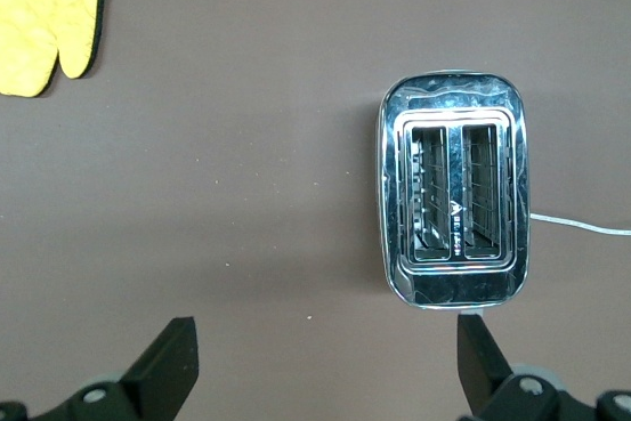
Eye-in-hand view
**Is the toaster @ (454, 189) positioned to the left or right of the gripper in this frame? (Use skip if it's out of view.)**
right

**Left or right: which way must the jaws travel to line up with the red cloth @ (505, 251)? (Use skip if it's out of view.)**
skip

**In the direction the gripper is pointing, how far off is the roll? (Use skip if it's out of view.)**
skip

